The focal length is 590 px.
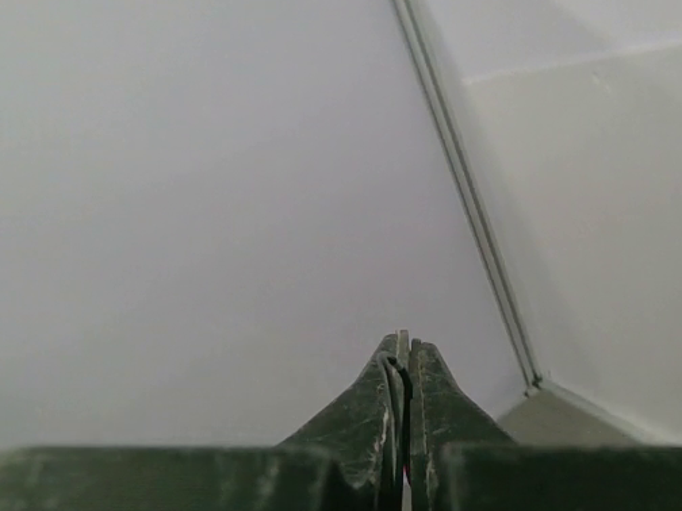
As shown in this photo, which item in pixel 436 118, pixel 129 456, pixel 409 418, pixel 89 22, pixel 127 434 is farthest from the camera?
pixel 436 118

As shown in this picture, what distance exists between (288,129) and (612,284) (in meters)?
0.542

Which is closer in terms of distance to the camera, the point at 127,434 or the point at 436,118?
the point at 127,434

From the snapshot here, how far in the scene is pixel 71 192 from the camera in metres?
0.856

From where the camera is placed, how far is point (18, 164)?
2.732ft

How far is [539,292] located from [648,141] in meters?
0.417

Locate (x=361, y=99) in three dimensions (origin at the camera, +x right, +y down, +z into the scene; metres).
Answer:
(0.038, -0.252, 0.963)

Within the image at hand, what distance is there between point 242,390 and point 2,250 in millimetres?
389

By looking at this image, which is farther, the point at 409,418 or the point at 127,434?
the point at 127,434

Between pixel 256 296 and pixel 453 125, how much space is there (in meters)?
0.443

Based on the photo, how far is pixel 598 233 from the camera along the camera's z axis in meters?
0.785

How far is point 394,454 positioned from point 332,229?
0.907 metres

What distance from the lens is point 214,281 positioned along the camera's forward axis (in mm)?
933

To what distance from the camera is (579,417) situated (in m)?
0.977

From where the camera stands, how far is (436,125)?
3.315ft

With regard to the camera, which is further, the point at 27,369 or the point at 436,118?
the point at 436,118

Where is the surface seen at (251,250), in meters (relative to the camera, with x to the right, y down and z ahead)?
(-0.136, -0.006, 0.944)

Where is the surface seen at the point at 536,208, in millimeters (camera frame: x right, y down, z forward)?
(310, -74, 898)

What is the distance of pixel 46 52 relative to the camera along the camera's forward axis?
32.45 inches

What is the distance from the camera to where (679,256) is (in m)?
0.661

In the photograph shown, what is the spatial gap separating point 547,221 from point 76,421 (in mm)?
766

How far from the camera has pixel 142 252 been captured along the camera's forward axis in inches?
35.24

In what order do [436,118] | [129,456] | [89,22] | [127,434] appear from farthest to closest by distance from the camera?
[436,118]
[127,434]
[89,22]
[129,456]
